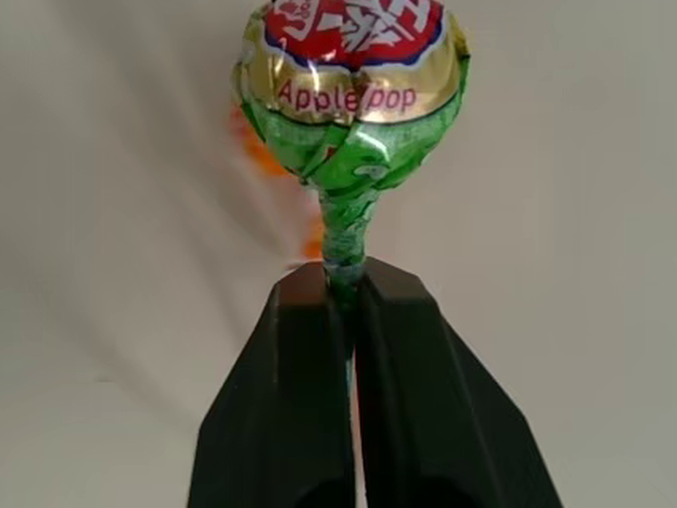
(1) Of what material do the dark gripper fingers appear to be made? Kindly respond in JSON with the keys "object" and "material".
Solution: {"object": "gripper fingers", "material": "dark plastic or rubber, apparently"}
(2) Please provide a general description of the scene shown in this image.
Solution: A wrapped lollipop with a shiny green, gold and red wrapper is positioned between two dark gripper fingers. The background is a plain, pale surface with soft shadows and some blurred orange marks behind the wrapper.
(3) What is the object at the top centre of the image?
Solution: A wrapped lollipop
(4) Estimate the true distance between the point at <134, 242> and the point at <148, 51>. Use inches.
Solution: 1.6
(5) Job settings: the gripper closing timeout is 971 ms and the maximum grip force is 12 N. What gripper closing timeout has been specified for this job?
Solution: 971 ms
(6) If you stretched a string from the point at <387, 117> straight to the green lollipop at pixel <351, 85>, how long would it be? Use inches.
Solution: 0.2
